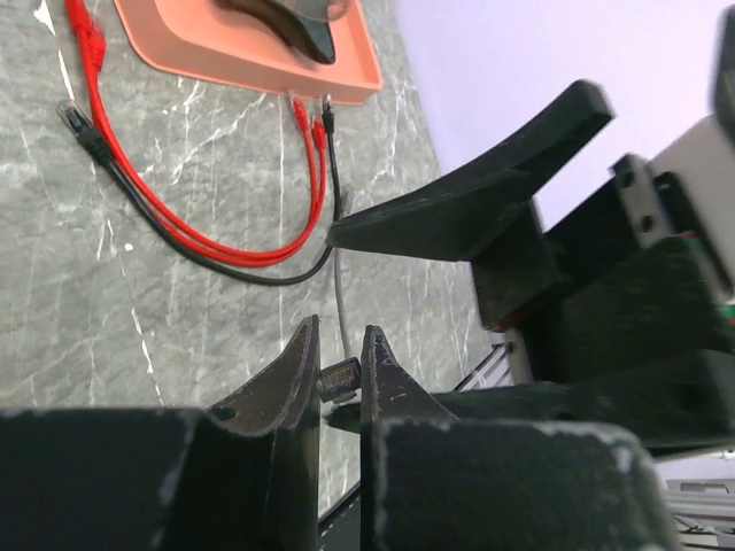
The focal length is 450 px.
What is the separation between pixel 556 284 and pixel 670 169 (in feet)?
0.182

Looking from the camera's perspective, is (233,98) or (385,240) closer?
(385,240)

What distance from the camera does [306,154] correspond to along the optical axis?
48.9 cm

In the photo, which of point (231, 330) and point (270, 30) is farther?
point (270, 30)

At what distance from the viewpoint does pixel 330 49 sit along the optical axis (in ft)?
1.539

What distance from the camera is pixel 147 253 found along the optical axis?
1.036ft

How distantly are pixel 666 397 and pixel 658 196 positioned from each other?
2.92 inches

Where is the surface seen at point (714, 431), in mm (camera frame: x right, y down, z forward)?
(83, 36, 106)

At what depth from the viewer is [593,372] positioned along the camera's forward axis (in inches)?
6.13

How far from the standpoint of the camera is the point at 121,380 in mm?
282

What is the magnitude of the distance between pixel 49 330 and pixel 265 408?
0.797 feet

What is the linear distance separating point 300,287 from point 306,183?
0.119 meters

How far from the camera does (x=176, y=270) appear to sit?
33.1cm

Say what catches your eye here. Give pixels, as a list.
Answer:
- grey cable [342, 311]
- plug [338, 377]

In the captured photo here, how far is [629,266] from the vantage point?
147 mm

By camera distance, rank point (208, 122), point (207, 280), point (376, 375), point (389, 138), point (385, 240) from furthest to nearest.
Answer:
point (389, 138) > point (208, 122) > point (207, 280) > point (385, 240) > point (376, 375)

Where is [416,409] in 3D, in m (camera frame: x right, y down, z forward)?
(0.009, 0.023, 0.079)

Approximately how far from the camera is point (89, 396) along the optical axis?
0.265 metres
